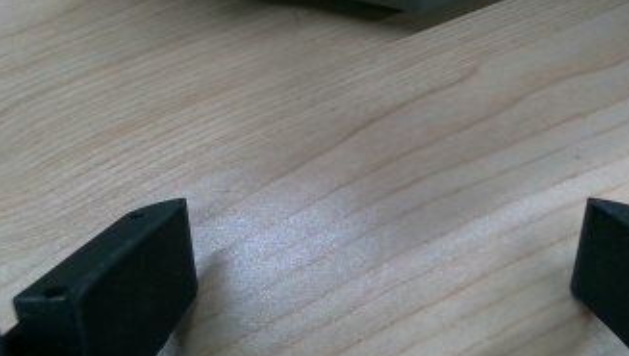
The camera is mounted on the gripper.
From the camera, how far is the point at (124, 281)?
2.9 inches
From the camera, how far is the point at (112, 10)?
8.6 inches
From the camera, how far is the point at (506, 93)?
6.4 inches
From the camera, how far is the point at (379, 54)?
7.1 inches
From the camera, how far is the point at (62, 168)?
6.5 inches
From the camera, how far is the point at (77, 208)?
6.0 inches
